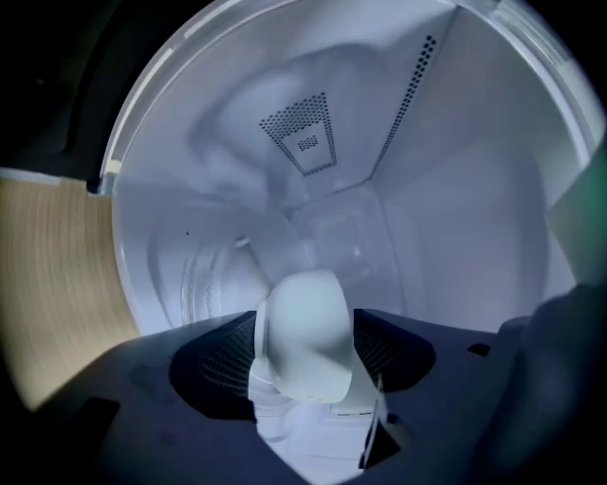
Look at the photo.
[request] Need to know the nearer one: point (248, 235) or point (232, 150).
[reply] The nearer one is point (232, 150).
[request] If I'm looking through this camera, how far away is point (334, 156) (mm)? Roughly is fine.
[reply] 165 millimetres from the camera.
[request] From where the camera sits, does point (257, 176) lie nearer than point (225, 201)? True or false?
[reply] False.
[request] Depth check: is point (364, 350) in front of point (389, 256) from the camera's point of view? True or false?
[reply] True.
